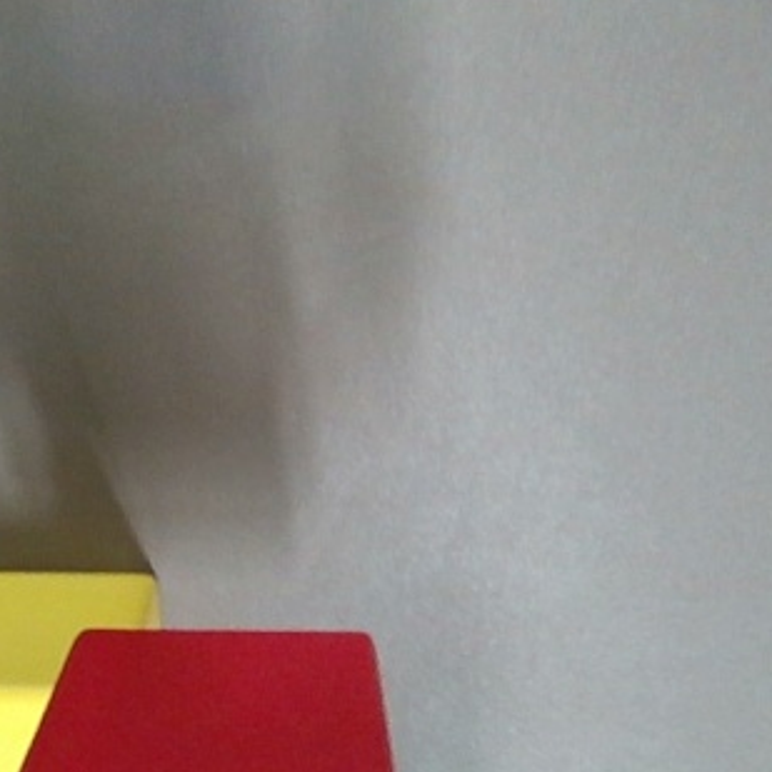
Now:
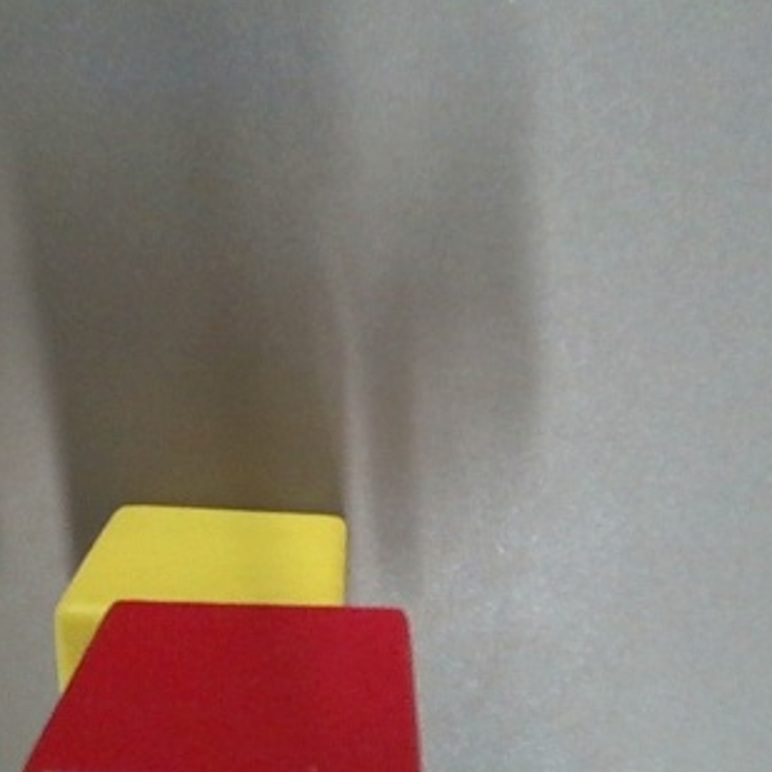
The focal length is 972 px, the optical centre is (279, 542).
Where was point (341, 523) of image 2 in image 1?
[151, 579]
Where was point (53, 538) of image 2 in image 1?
out of view
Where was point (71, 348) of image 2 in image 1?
out of view
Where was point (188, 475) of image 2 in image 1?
[19, 540]
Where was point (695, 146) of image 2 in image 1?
[417, 257]
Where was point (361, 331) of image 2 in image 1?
[152, 416]
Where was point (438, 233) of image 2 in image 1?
[208, 334]
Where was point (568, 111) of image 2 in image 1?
[307, 232]
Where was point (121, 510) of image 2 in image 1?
out of view
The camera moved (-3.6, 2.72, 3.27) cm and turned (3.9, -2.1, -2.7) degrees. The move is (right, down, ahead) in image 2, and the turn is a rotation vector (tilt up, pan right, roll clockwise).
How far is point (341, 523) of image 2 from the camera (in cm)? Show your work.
Match in image 1: (151, 579)
Lens distortion: small
Corrected for the turn = (151, 579) rotated by (-3.9, 2.1, 2.7) degrees = (183, 640)
Parallax in x = 183 − 341 = -158 px
Pixels from centre = 183 − 279 = -96 px
Depth = (focal length × move right − pixels from centre × move ahead) / parallax = (972 × (-3.6) − (-96) × 3.27) / (-158) = (-3499.2 − (-313.92)) / (-158) = -3185.28 / (-158) = 20.2 cm
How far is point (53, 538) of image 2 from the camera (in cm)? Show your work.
Match in image 1: out of view, so can't triangulate
Depth ≈ 21.7 cm
